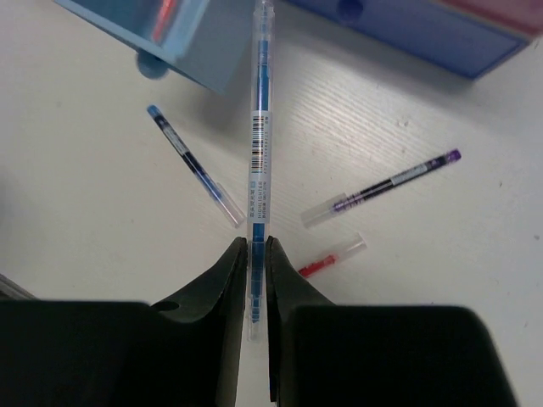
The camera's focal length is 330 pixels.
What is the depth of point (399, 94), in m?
0.280
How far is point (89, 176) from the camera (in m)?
0.342
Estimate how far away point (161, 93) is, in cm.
32.0
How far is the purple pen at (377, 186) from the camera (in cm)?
27.4
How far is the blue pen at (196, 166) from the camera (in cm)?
31.4
